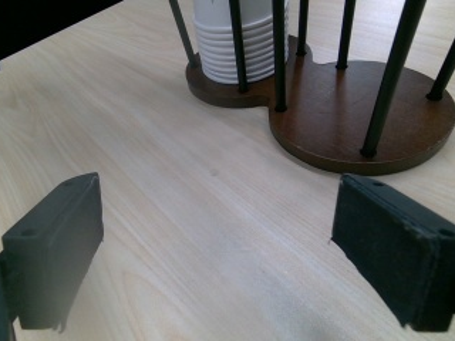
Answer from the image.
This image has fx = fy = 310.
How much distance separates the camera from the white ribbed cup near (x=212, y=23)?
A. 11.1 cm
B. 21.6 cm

B.

